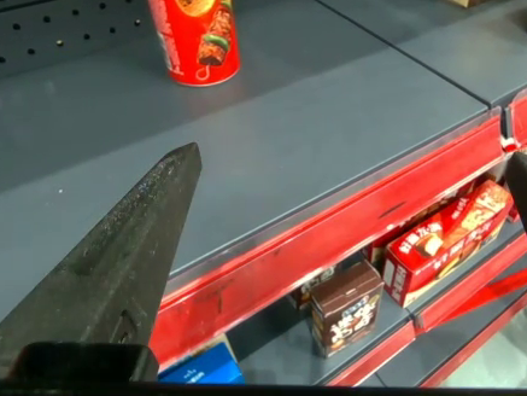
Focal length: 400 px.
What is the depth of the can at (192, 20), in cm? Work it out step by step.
Actual span ≈ 6.1 cm
Opposite edges: (156, 26), (233, 14)
Span in pixels = √((233 − 156)² + (26 − 14)²) = 78 px
Distance = focal length × actual span / span in pixels = 400 × 6.1 / 78 = 31.3 cm
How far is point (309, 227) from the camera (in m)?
0.255
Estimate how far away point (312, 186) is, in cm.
26.9
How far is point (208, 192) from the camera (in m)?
0.266
